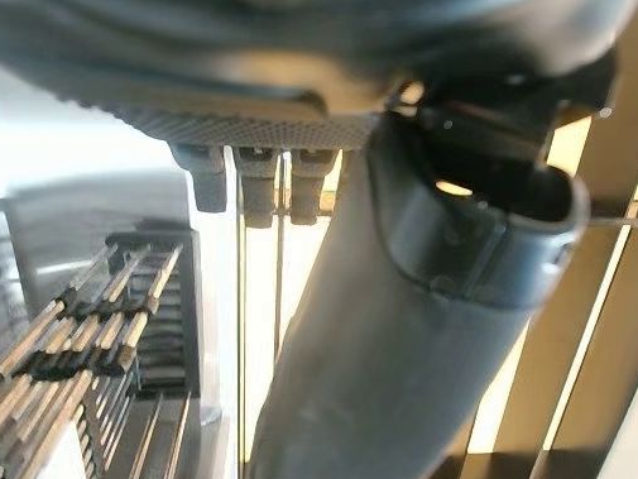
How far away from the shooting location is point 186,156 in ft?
0.345

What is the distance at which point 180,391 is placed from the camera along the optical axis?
1.527ft

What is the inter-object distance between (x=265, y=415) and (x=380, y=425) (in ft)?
0.090

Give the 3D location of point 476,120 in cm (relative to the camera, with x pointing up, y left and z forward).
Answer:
(1.7, -2.3, 5.8)

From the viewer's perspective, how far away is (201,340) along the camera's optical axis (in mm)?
465

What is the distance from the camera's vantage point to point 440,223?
4.9 centimetres

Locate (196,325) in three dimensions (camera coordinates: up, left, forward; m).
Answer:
(-0.102, 0.145, 0.448)

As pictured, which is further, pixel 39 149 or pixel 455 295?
pixel 39 149

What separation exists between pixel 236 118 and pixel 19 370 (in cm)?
23.0

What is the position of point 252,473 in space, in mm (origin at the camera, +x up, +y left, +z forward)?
(-56, 16, 89)

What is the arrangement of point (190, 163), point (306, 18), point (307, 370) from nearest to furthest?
point (306, 18) < point (307, 370) < point (190, 163)

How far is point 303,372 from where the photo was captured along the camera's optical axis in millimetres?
67

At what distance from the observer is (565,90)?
0.058m

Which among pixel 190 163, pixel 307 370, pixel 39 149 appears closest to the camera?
pixel 307 370

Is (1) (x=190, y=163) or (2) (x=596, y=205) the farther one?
(2) (x=596, y=205)

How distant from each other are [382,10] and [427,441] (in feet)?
0.212

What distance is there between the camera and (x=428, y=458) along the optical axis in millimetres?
68

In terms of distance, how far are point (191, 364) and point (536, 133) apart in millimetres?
475

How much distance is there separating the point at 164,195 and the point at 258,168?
33.6 centimetres

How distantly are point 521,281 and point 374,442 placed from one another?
0.038 metres

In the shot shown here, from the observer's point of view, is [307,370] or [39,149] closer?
[307,370]

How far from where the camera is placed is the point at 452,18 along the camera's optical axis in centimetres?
4.7

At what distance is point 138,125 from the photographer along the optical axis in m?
0.074
